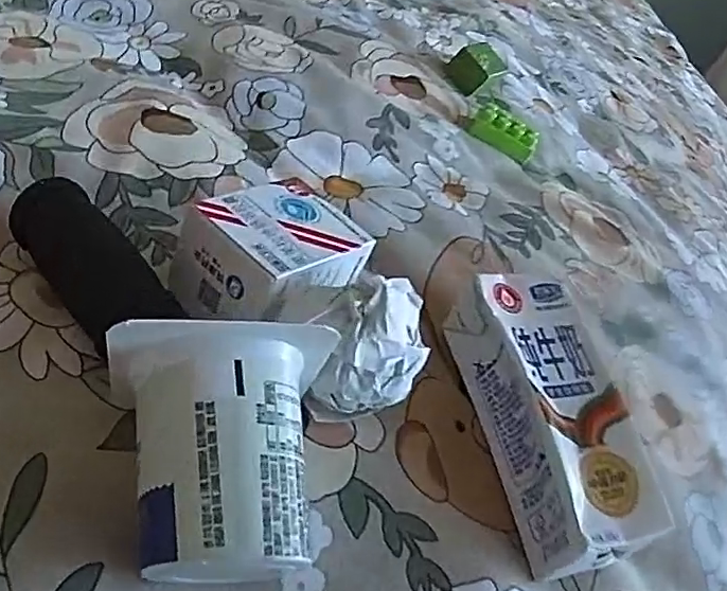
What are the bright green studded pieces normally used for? They are toy building bricks, used for clicking together to build things.
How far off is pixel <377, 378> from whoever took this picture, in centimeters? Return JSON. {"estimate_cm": 20.4}
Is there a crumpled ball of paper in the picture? Yes, there is a crumpled white ball that looks like paper.
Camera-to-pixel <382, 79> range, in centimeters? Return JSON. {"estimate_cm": 42.5}
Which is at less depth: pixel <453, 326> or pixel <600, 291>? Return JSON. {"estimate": "pixel <453, 326>"}
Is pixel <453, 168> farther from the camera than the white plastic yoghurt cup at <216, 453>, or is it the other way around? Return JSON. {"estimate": "pixel <453, 168>"}
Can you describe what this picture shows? A white plastic cup, a milk carton, a small white box with red stripes, a crumpled white ball, a black cylindrical object and two green toy bricks lie on a floral-patterned cloth.
